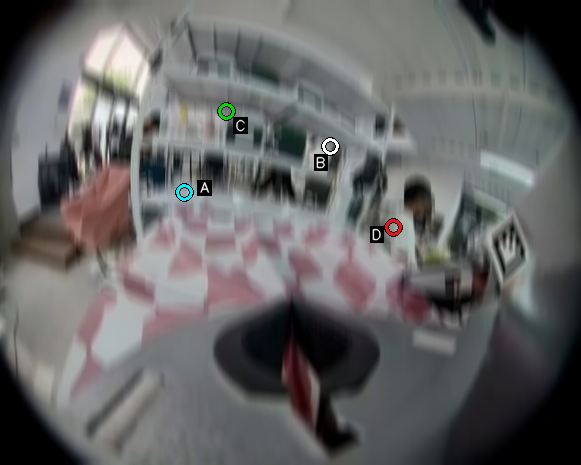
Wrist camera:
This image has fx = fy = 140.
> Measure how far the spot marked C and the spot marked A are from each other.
Roughly 85.8cm in a straight line.
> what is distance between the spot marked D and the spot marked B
Best guess: 122.7cm.
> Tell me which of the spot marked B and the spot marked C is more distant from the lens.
That's the spot marked B.
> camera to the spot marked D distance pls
About 90.9cm.
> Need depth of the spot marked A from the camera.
Looks like 89.6cm.
